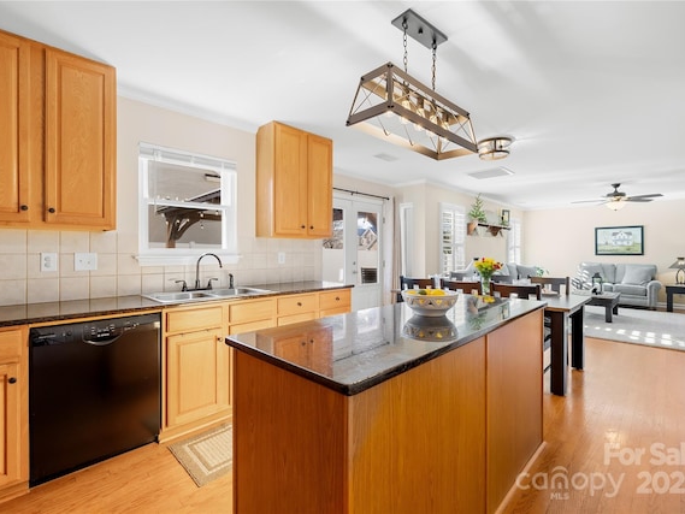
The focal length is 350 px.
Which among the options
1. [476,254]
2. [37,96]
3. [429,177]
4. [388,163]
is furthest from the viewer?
[476,254]

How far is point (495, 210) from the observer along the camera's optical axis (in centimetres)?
796

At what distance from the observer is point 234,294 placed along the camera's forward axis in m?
3.02

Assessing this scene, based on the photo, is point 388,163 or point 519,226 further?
point 519,226

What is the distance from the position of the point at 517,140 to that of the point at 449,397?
338 centimetres

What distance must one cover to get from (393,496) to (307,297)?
7.09 ft

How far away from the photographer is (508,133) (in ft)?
11.6

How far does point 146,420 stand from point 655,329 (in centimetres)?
678

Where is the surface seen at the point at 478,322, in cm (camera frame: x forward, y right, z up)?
(161, 62, -30)

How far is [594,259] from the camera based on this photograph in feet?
28.3

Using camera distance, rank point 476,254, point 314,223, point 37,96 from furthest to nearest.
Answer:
point 476,254 > point 314,223 > point 37,96

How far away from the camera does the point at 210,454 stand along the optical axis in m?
2.22

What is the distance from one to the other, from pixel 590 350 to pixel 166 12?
208 inches

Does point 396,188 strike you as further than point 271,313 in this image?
Yes

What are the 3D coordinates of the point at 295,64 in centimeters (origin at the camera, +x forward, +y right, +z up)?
(227, -30, 123)

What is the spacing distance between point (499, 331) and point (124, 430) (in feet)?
7.30

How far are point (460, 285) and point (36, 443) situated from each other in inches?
134

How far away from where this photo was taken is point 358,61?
7.28ft

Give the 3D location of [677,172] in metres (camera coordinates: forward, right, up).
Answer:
(5.31, 5.04, 1.27)

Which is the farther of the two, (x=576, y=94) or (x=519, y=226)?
(x=519, y=226)

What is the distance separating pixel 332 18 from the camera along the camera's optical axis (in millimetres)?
1822

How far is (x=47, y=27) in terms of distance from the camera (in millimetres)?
1929

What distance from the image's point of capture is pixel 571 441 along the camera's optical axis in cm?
237
